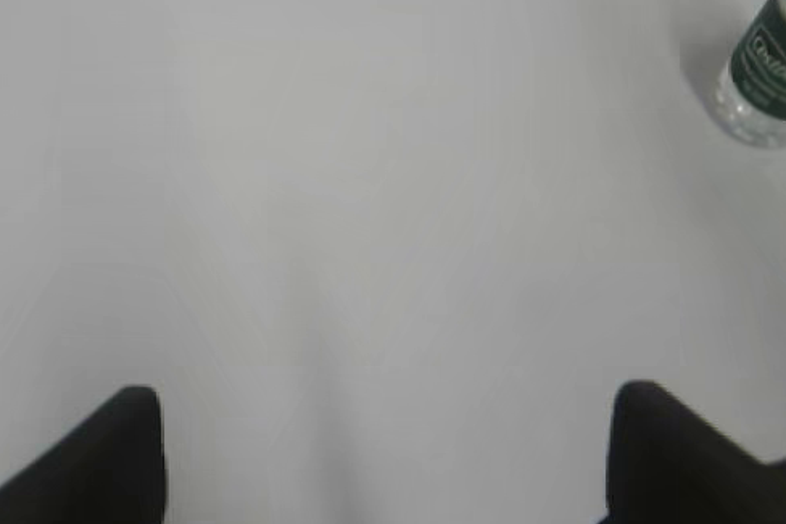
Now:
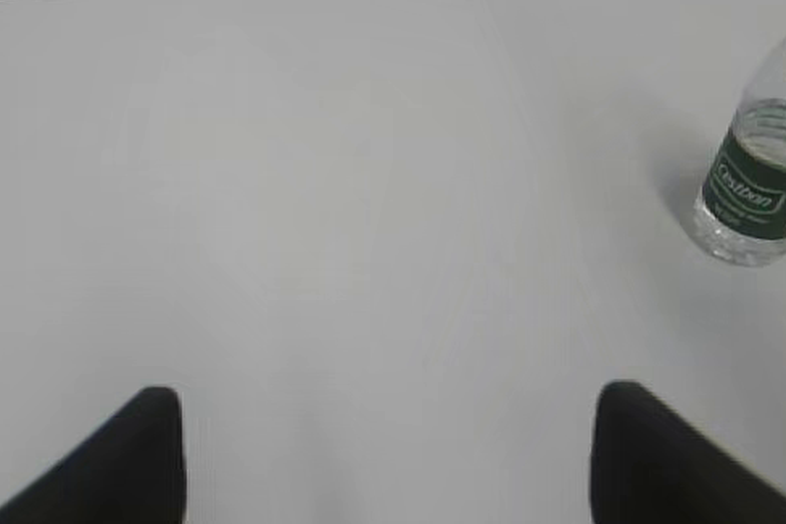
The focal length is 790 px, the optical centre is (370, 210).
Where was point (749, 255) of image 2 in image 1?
[771, 137]
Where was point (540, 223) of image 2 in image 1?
[547, 97]
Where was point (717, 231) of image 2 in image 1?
[739, 108]
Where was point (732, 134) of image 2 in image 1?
[775, 3]
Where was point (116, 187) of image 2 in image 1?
[74, 47]
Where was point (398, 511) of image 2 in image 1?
[391, 410]
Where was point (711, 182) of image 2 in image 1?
[741, 57]
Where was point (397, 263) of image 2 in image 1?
[390, 141]
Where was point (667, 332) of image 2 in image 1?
[679, 221]
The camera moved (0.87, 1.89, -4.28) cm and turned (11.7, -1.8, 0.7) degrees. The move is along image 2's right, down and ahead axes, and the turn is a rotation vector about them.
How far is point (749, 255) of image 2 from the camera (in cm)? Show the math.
Match in image 1: (771, 137)
Lens distortion: small
Corrected for the turn = (771, 137) rotated by (-11.7, 1.8, -0.7) degrees = (803, 294)
Parallax in x = 803 - 749 = 54 px
Pixels from centre = 803 - 370 = 433 px
Depth = (focal length × move right - pixels from centre × move ahead) / parallax = (790 × 0.87 - 433 × (-4.28)) / 54 = (687.3 - (-1853.24)) / 54 = 2540.54 / 54 = 47.0 cm
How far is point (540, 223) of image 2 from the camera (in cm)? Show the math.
Match in image 1: (547, 97)
Lens distortion: small
Corrected for the turn = (547, 97) rotated by (-11.7, 1.8, -0.7) degrees = (571, 257)
Parallax in y = 257 - 223 = 34 px
Pixels from centre = 257 - 210 = 47 px
Depth = (focal length × move down - pixels from centre × move ahead) / parallax = (790 × 1.89 - 47 × (-4.28)) / 34 = (1493.1 - (-201.16)) / 34 = 1694.26 / 34 = 49.8 cm
